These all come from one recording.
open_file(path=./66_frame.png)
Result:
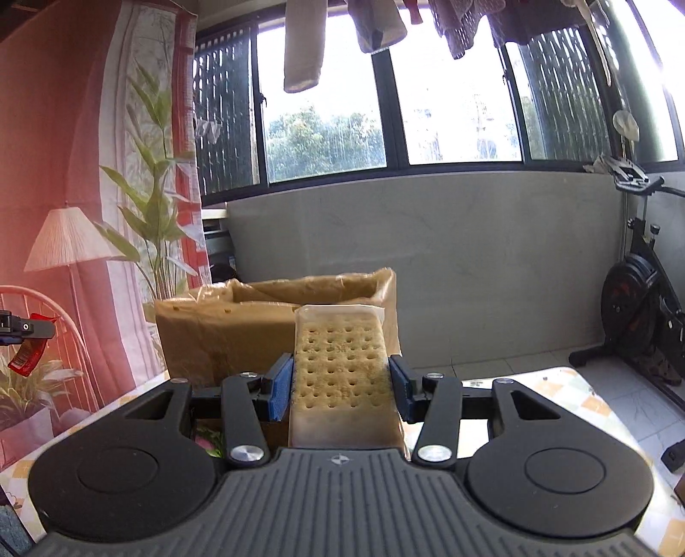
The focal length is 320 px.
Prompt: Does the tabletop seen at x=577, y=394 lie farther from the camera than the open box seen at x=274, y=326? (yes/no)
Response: Yes.

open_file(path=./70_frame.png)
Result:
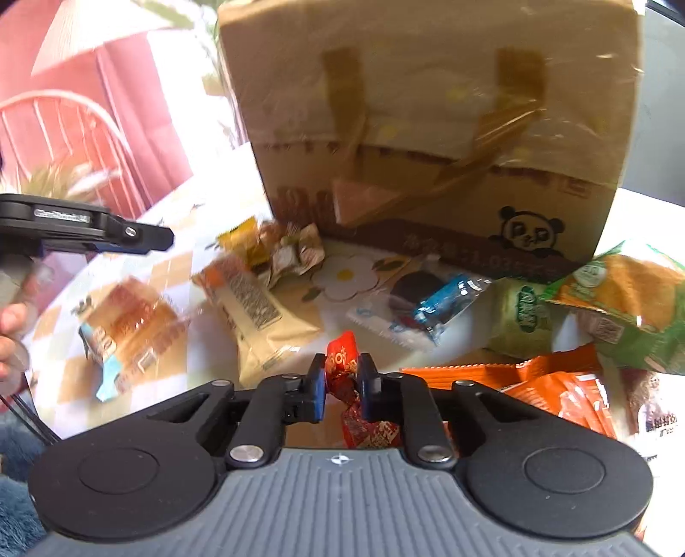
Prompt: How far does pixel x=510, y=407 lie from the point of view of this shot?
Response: 0.07 m.

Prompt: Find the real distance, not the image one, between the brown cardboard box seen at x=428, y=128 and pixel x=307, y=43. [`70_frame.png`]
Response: 0.10 m.

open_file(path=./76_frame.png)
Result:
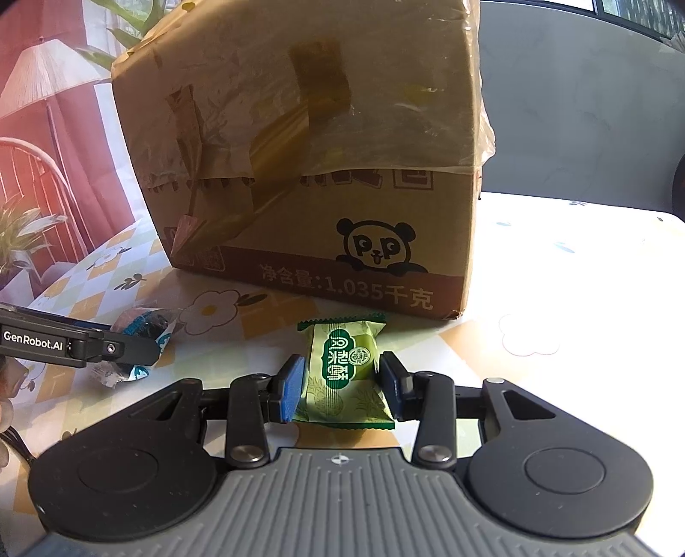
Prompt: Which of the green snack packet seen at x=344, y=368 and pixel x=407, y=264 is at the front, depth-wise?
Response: The green snack packet seen at x=344, y=368.

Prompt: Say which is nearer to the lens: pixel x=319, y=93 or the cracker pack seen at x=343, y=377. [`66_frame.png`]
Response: The cracker pack seen at x=343, y=377.

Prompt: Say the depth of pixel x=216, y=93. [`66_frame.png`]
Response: 1.65 m.

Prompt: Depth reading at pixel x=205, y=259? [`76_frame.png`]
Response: 0.27 m.

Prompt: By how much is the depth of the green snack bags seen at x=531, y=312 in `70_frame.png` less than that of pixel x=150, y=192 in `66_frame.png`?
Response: 0.54 m.

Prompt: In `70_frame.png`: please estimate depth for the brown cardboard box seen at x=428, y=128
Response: 0.17 m.

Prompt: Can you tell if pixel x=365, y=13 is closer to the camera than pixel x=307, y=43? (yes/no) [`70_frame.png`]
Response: Yes.

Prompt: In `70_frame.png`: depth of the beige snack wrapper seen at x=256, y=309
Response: 0.21 m.

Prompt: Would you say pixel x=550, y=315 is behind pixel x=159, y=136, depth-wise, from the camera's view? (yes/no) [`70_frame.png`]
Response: No.

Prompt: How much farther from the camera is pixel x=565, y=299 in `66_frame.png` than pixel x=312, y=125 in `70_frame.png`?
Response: 1.21 m.

